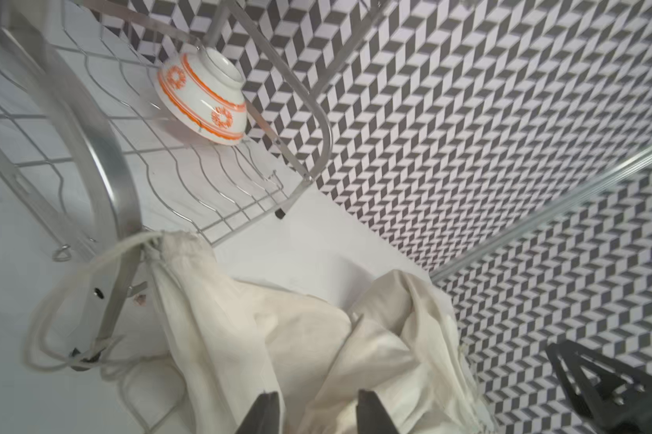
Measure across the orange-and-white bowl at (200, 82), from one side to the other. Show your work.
Physical size ≈ 9.2 cm
Edges: (183, 122), (234, 66)
Size in the image = √((234 − 183)² + (122 − 66)²) = 76 px
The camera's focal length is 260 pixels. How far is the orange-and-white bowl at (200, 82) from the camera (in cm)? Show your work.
Depth = focal length × physical size ÷ size in the image = 260 × 9.2 ÷ 76 = 31.5 cm
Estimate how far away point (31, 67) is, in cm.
8.8
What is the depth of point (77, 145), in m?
0.095
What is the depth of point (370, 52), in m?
0.449
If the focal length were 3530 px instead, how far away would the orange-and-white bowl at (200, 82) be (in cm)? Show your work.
Depth = focal length × physical size ÷ size in the image = 3530 × 9.2 ÷ 76 = 427.3 cm
